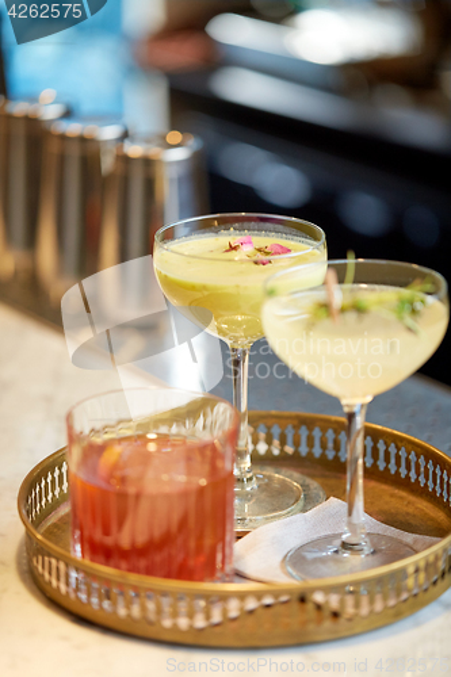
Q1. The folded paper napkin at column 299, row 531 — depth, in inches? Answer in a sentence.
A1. The estimated depth of the folded paper napkin at column 299, row 531 from the camera is 26.7 inches.

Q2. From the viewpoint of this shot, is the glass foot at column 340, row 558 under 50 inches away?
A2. yes

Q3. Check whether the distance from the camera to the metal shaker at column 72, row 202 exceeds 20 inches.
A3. yes

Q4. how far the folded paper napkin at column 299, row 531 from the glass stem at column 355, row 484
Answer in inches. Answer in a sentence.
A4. A string stretched from the folded paper napkin at column 299, row 531 to the glass stem at column 355, row 484 would measure 2.0 inches.

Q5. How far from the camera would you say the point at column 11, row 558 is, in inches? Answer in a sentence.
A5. The z-distance from the camera to the point at column 11, row 558 is 26.2 inches.

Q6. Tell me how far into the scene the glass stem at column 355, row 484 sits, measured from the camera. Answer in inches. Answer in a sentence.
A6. Judging by eye, the glass stem at column 355, row 484 is 25.5 inches from the camera.

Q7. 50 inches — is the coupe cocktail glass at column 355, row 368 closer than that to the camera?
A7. yes

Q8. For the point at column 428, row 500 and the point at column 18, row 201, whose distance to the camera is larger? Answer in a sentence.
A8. Between the point at column 428, row 500 and the point at column 18, row 201, the object deeper in the scene is the point at column 18, row 201.

